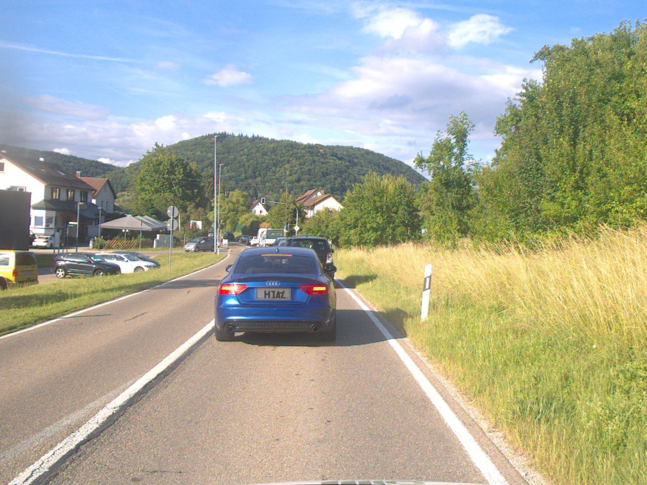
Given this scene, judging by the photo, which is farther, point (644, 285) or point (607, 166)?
point (607, 166)

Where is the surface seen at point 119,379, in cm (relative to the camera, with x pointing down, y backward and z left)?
(141, -709, 219)

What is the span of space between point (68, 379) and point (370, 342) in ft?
14.4

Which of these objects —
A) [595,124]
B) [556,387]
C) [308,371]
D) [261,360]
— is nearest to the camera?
[556,387]

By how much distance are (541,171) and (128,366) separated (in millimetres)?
14186

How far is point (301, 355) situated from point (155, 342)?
2.43 meters

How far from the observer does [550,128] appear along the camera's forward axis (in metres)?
19.0

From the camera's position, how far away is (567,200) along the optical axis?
1689cm

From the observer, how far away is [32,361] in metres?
8.12

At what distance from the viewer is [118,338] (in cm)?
1000

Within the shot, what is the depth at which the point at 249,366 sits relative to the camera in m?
8.02

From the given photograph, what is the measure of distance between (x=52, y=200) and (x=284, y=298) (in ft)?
255

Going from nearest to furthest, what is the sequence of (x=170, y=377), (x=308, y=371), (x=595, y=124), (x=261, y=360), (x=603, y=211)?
(x=170, y=377) < (x=308, y=371) < (x=261, y=360) < (x=603, y=211) < (x=595, y=124)

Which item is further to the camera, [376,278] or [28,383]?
[376,278]

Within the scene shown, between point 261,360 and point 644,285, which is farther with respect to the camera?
point 261,360

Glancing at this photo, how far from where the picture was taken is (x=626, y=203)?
1316 cm

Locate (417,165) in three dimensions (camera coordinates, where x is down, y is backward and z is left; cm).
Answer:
(-548, -4846, -700)

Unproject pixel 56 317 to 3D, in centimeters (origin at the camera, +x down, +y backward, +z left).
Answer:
(138, -1283, 519)

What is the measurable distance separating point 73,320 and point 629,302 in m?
9.53

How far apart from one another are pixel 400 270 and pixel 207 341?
49.1 feet

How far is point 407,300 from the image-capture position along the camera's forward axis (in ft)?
43.9

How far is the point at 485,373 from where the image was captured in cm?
700

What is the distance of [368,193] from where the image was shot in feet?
171
